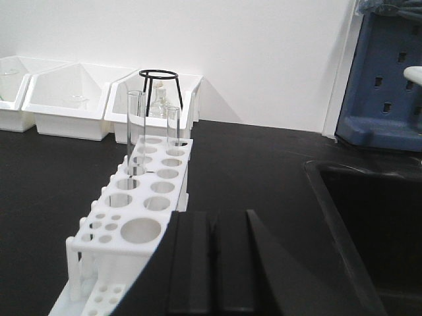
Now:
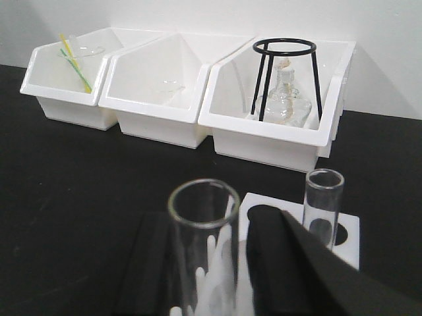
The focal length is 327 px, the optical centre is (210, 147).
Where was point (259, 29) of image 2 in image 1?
[141, 64]
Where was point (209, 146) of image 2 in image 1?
[110, 139]
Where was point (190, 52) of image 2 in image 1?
[89, 78]
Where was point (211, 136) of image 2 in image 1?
[111, 133]
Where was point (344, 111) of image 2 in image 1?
[199, 120]
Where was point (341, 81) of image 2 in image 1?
[191, 94]
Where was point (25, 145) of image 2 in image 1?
out of view
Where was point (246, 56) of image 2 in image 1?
[133, 80]
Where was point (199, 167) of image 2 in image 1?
[105, 149]
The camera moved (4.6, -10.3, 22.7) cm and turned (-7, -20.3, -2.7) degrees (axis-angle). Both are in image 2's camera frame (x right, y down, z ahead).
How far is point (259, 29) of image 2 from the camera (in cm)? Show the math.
In image 1: (141, 64)
Lens distortion: small
Without the rotation = (141, 64) rotated by (7, 20.3, 2.7) degrees = (263, 20)
Parallax in y = 20 - 29 = -9 px, too small to triangulate
Depth: about 55.7 cm
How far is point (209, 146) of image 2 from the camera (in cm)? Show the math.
In image 1: (110, 139)
Lens distortion: small
Without the rotation = (110, 139) rotated by (7, 20.3, 2.7) degrees = (230, 98)
Parallax in y = 98 - 146 = -48 px
Pixels from centre = 98 - 147 = -49 px
Depth = (focal length * move down - pixels from centre * move ahead) / parallax = (327 * (-10.3) - (-49) * 22.7) / (-48) = (-3368.1 - (-1112.3)) / (-48) = -2255.8 / (-48) = 47.0 cm
